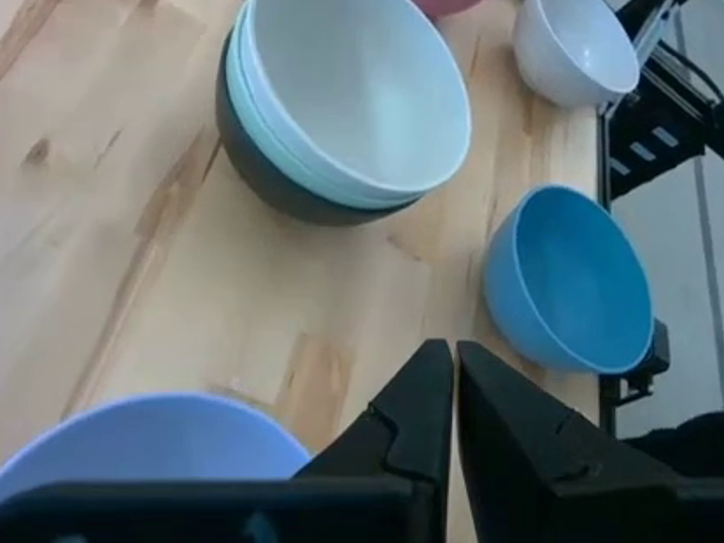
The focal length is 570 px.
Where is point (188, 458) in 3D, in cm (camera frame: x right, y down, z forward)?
(-7.9, 8.6, 26.8)

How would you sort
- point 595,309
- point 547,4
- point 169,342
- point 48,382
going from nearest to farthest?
1. point 48,382
2. point 169,342
3. point 595,309
4. point 547,4

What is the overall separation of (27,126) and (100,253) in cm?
8.2

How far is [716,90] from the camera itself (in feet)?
2.641

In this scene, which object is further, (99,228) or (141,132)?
(141,132)

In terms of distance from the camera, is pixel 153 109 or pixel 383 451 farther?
pixel 153 109

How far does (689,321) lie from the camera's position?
213.4 centimetres

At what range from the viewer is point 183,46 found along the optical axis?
395mm

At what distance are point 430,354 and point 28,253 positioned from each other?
0.276 meters

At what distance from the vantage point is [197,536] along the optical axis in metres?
0.036

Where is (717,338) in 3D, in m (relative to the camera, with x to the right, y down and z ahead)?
(1.437, 0.273, 2.187)

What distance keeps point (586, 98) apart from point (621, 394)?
0.296 m

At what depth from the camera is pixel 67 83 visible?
345mm

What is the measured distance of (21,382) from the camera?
281 mm

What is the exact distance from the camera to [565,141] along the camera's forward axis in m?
0.595

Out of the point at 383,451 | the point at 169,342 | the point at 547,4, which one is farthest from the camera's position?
the point at 547,4

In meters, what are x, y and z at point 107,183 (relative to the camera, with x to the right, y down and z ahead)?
(-0.146, -0.051, 0.336)

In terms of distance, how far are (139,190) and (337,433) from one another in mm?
188

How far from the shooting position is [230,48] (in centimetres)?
29.6

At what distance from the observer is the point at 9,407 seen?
0.901 feet

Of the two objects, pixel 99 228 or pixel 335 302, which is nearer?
pixel 99 228

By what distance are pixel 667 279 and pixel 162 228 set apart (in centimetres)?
223.9

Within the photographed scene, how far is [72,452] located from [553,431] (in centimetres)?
21.6
